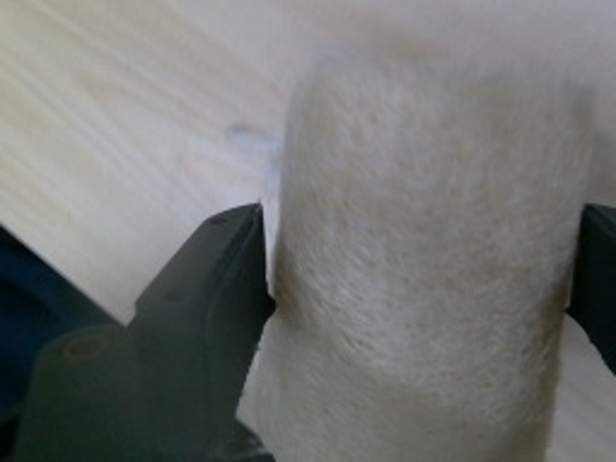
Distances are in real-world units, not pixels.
Euclidean distance the spot at <32, 22> to the spot at <612, 134>: 18.1 centimeters
more distant of the spot at <448, 199> / the spot at <344, 20>: the spot at <344, 20>
deeper object, the spot at <32, 22> vs the spot at <126, 371>: the spot at <32, 22>
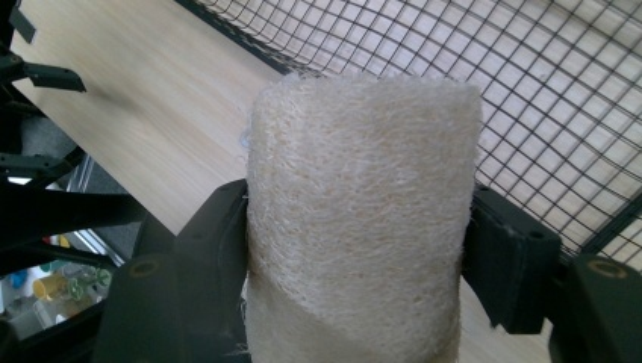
Euclidean distance the spot at <400, 153> to the spot at <353, 133>: 1.0 centimeters
more distant of the spot at <550, 207> / the spot at <400, 153>: the spot at <550, 207>
deeper object, the spot at <574, 185> vs the spot at <597, 325>: the spot at <574, 185>
